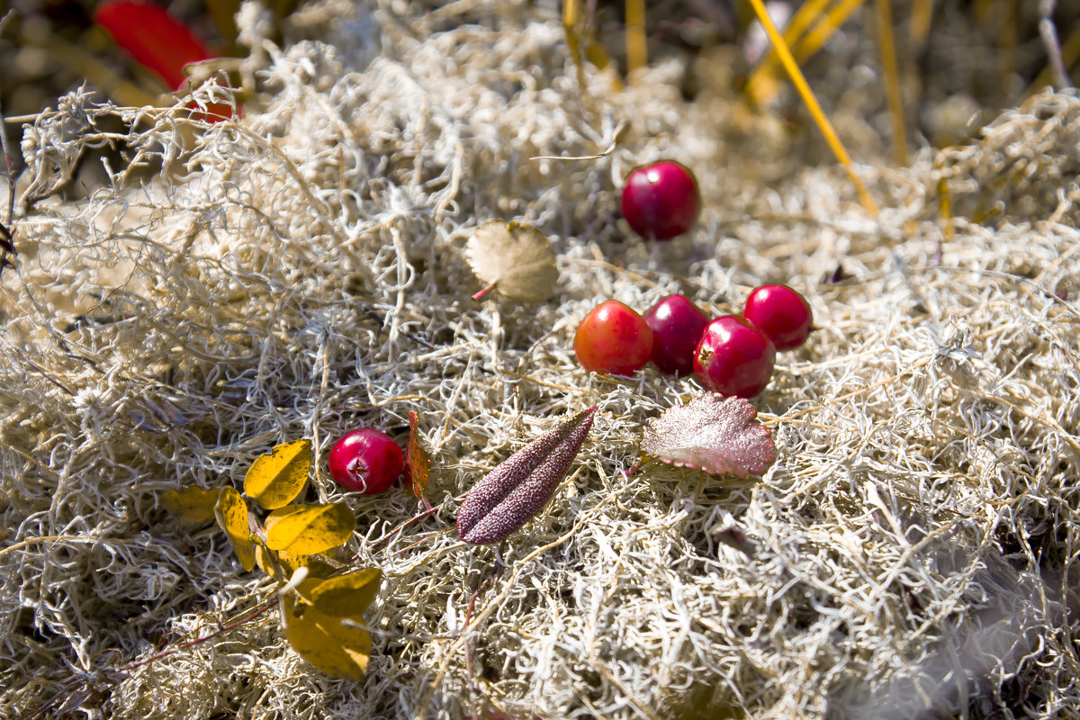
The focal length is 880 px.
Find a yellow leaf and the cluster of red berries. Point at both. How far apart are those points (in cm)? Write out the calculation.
Yellow leaf: at (309, 528), depth ≈ 7.7 cm
Cluster of red berries: at (697, 339), depth ≈ 8.9 cm
Gap across the image ≈ 4.0 cm
Depth gap = 8.9 - 7.7 = 1.2 cm
Straight-line distance = √(gap across the image² + depth gap²) = √(4.0² + 1.2²) = 4.2 cm
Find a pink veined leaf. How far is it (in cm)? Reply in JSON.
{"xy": [522, 482], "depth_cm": 8.1}
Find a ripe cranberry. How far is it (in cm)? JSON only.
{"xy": [675, 334], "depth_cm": 8.8}
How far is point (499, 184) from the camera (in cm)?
10.9
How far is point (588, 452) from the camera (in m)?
0.09
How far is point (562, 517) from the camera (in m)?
0.08
